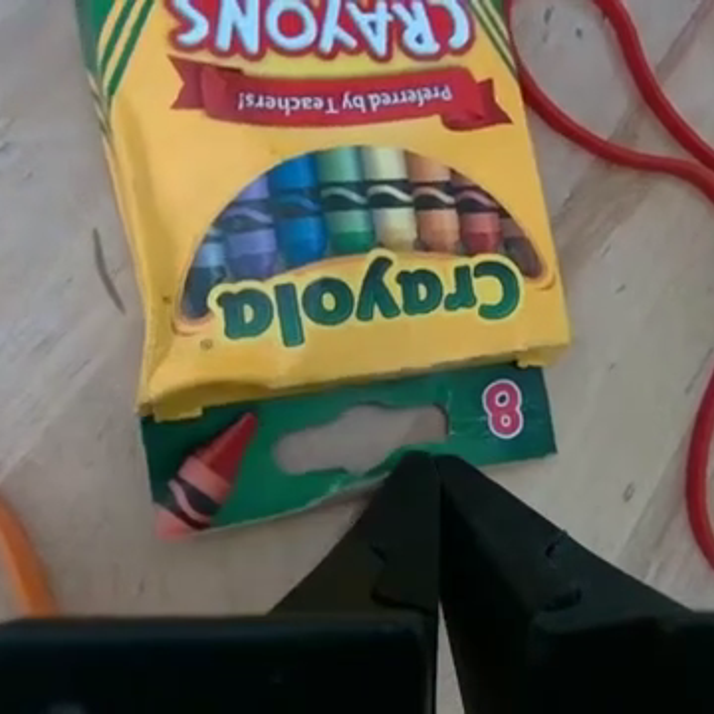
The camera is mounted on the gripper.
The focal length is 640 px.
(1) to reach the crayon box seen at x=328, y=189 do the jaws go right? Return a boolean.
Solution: False
